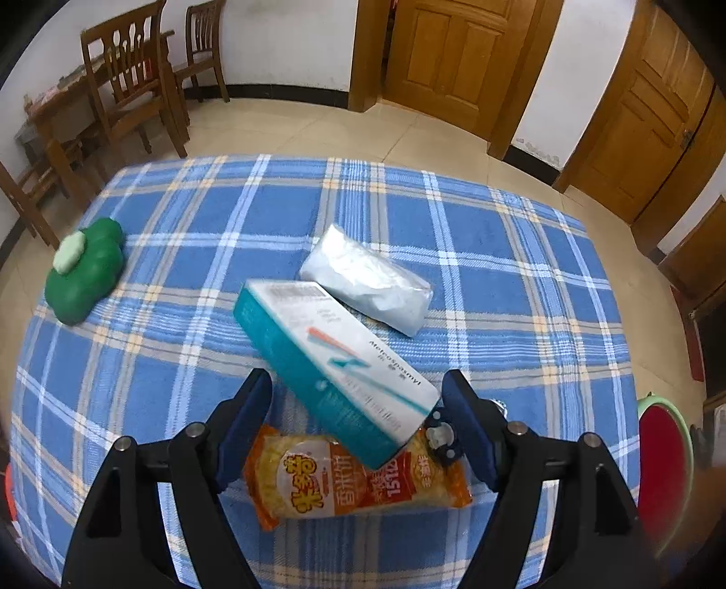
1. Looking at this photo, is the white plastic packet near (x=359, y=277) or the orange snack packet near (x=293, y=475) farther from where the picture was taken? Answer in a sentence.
The white plastic packet is further.
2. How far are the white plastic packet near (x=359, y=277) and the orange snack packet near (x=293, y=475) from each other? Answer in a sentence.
They're about 9.8 cm apart.
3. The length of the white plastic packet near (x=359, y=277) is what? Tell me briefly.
Roughly 6.8 cm.
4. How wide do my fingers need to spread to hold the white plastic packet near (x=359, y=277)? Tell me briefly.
3.1 cm, roughly.
